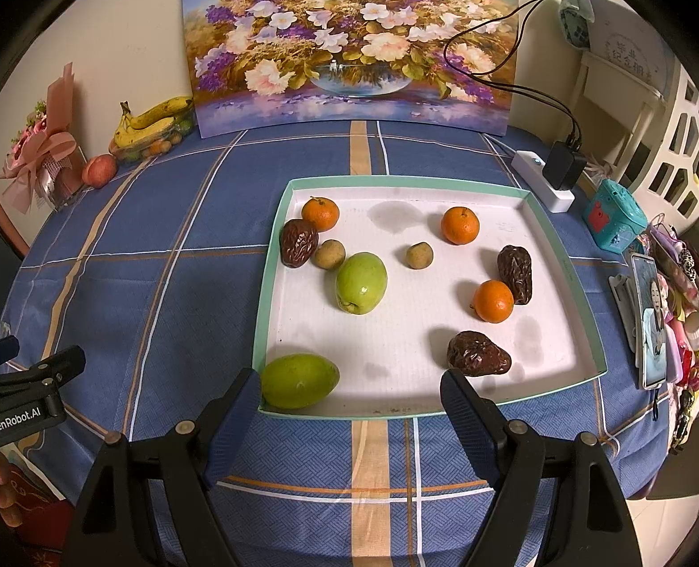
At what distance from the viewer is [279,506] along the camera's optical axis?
0.134m

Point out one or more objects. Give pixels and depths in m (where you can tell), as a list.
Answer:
- wrinkled date (477, 354): 0.168 m
- apple (100, 171)
- tray (567, 270): 0.215 m
- green fruit (300, 381): 0.159 m

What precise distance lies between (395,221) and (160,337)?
25.9 centimetres

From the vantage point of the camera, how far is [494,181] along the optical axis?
324 millimetres

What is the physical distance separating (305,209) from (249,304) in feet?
0.335

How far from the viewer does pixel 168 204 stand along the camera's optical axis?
310 millimetres

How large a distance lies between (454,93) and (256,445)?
55.3cm

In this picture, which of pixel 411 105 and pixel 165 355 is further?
pixel 411 105

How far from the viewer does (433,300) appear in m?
0.222

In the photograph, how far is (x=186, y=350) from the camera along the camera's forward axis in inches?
7.90

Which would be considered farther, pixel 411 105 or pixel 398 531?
pixel 411 105

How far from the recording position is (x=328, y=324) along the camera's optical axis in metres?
0.213

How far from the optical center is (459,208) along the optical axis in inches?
9.53

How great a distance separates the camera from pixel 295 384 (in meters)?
0.158

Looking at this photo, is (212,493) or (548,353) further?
(548,353)

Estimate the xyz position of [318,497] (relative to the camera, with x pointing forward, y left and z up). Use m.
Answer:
(0.140, 0.021, -0.142)

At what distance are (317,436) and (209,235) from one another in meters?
0.234

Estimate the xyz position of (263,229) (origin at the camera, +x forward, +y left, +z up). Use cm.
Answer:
(27.3, 9.0, 5.7)
